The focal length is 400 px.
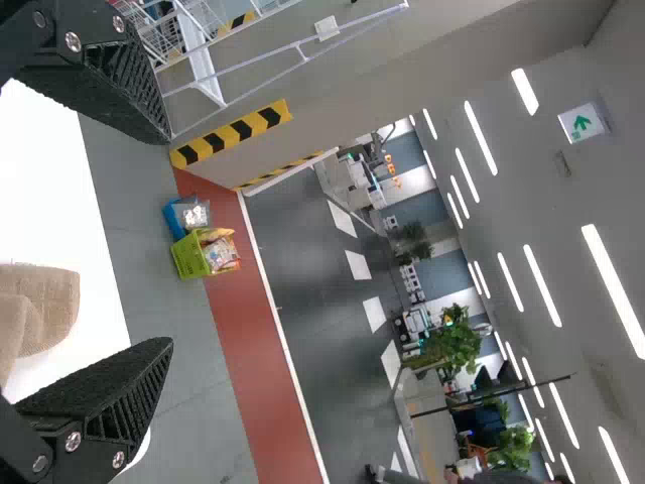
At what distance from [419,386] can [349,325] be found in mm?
4014

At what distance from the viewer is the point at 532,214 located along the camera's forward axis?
16.907 feet

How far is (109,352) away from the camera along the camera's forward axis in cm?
51.9

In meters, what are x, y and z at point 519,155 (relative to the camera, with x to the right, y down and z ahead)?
(2.343, -1.024, 4.809)

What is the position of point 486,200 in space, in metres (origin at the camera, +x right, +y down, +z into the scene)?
(3.062, -0.762, 7.622)

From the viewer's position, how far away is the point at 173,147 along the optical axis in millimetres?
2421

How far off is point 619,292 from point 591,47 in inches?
80.17

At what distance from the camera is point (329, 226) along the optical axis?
6238mm

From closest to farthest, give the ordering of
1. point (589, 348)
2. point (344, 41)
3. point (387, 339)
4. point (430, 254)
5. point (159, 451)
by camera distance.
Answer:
point (159, 451) → point (344, 41) → point (589, 348) → point (387, 339) → point (430, 254)

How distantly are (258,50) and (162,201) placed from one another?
3.462 ft

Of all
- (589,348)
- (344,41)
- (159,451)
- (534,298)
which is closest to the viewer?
(159,451)

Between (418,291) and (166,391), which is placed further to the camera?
(418,291)

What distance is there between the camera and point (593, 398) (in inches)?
211.64

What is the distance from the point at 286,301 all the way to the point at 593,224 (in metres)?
2.784

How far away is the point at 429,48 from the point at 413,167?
11.614 m

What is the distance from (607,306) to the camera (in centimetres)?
385.4

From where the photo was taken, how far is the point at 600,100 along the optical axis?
105.10 inches

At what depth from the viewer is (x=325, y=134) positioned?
8.859 feet

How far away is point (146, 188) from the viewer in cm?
210.8

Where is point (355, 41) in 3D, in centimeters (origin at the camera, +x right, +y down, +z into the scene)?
(15.4, -108.9, 216.9)

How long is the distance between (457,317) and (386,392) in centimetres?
482.0

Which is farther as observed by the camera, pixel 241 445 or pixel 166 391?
pixel 241 445
